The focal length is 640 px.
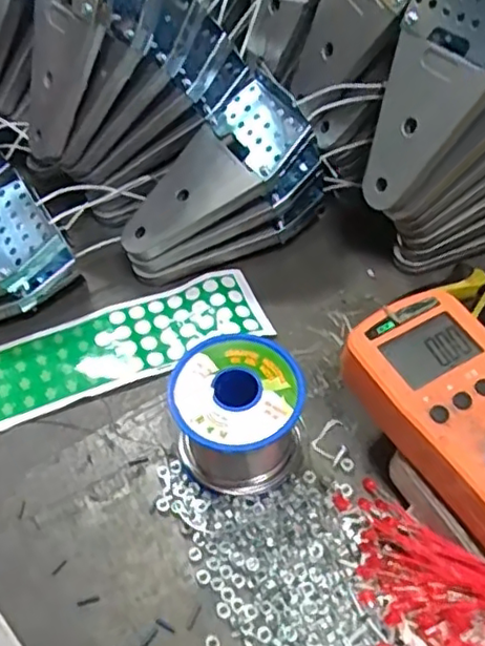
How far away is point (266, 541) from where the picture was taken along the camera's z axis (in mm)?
321

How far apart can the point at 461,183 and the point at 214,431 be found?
21.4 centimetres

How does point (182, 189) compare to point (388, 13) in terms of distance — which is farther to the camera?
point (182, 189)

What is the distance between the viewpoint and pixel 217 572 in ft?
1.035

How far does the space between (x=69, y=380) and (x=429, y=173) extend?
24.7cm

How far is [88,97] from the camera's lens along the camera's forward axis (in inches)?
15.69

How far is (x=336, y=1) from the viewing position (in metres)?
0.404

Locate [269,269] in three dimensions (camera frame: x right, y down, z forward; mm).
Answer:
(19, -39, 464)

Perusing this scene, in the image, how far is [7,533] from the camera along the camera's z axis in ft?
1.105

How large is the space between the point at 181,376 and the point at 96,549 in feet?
0.329

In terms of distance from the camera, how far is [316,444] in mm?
363

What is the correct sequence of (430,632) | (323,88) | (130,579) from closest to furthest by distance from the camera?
(430,632), (130,579), (323,88)

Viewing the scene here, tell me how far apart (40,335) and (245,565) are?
0.199m

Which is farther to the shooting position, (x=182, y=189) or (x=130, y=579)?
(x=182, y=189)

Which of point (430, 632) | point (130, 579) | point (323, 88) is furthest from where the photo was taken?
point (323, 88)

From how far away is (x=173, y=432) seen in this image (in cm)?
37.0

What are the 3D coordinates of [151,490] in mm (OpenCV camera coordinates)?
(-49, 90, 346)

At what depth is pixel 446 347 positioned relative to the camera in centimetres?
31.7

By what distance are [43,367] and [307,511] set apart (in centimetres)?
18.4

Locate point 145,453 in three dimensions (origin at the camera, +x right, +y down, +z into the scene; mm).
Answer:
(-55, 74, 363)

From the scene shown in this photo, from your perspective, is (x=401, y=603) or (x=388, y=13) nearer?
(x=401, y=603)

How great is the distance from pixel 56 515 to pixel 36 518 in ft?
0.035

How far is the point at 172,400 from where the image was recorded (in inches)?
12.33
